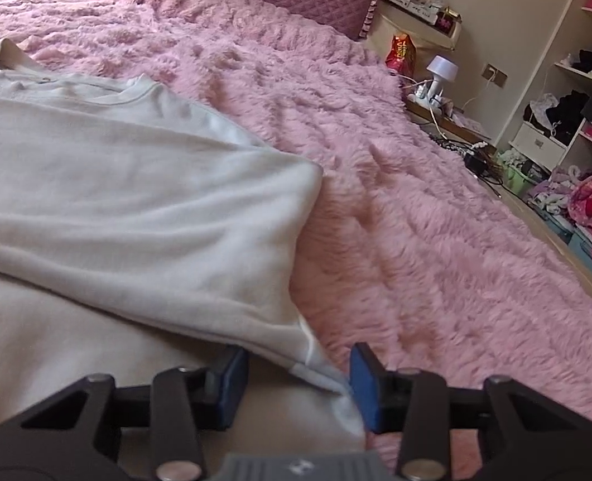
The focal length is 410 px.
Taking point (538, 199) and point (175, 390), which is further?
point (538, 199)

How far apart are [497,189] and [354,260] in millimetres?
1011

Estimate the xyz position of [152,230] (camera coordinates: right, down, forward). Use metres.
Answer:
(-0.069, -0.005, 0.193)

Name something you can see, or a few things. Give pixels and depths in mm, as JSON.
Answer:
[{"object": "small white lamp", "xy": [441, 72], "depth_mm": 1367}, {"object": "sleeve cuff", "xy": [307, 362], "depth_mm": 139}, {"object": "red bag", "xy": [400, 51], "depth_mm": 1710}, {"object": "pink fuzzy blanket", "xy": [419, 223], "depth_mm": 377}]

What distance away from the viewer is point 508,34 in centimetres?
210.5

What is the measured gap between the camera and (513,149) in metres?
2.405

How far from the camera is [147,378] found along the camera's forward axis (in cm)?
13.2

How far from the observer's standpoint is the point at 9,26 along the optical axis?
18.21 inches

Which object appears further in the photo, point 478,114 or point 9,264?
point 478,114

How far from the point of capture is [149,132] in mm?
285

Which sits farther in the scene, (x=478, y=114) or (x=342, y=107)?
(x=478, y=114)

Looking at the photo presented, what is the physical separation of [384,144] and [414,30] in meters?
1.667

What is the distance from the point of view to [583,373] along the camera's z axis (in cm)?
23.2

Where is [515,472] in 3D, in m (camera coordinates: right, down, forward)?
(0.033, 0.035, 0.050)

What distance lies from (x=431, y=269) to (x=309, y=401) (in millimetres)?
195

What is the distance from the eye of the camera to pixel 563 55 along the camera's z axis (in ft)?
7.093

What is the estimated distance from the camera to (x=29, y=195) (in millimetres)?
178

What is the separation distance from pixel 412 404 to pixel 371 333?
5.17 inches
